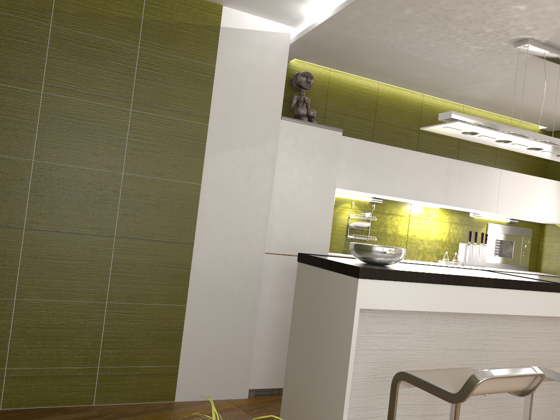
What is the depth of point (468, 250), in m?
4.774
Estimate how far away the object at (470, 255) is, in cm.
486.0
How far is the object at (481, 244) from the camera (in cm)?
485.1
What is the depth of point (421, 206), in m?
4.735
